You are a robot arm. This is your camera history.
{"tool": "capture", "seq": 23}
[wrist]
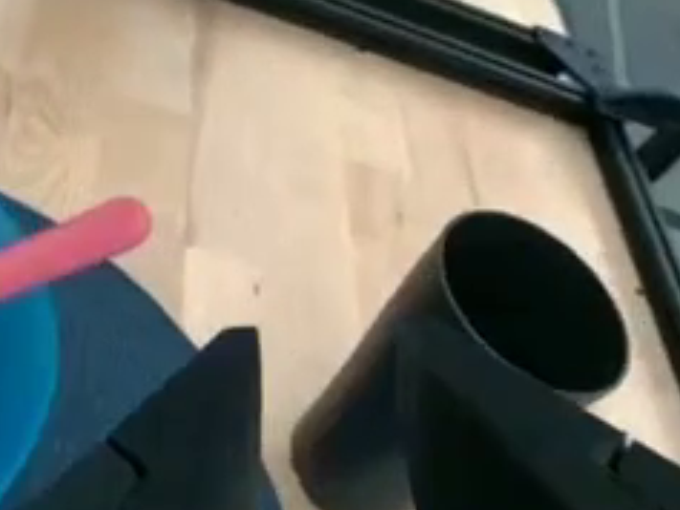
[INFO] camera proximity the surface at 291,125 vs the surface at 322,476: surface at 322,476
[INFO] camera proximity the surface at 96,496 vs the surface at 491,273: surface at 96,496
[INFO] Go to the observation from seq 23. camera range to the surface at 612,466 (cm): 7
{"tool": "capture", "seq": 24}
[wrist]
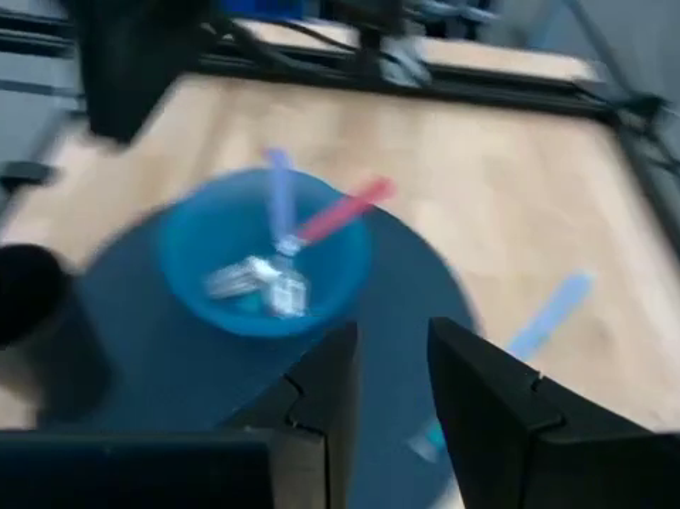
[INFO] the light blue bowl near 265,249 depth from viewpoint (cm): 45
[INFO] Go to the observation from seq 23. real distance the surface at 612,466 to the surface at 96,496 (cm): 4
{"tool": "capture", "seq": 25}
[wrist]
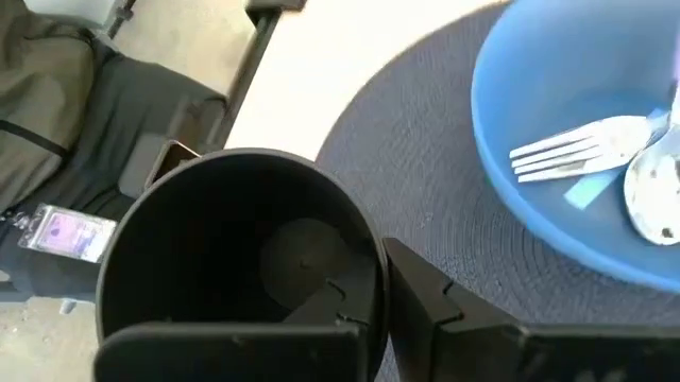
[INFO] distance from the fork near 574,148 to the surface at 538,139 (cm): 2
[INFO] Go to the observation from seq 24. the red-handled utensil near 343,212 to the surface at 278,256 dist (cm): 8
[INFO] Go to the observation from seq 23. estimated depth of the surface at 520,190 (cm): 60
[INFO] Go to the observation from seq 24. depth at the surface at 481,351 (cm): 8
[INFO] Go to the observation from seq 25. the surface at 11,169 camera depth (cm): 47
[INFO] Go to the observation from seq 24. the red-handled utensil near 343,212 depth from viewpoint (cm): 41
